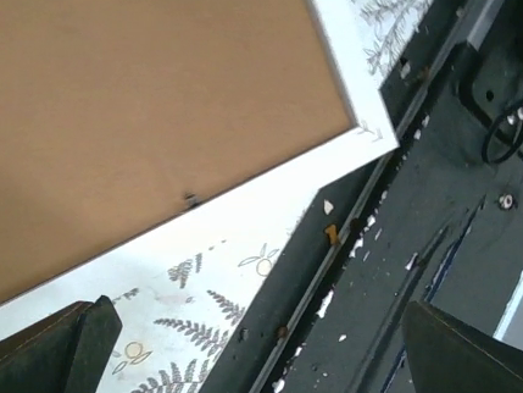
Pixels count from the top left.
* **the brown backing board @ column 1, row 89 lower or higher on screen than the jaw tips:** higher
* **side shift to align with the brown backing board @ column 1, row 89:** 10.0 centimeters left
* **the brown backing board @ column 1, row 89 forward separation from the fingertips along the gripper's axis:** 9.6 centimeters
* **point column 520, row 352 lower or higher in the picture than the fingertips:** lower
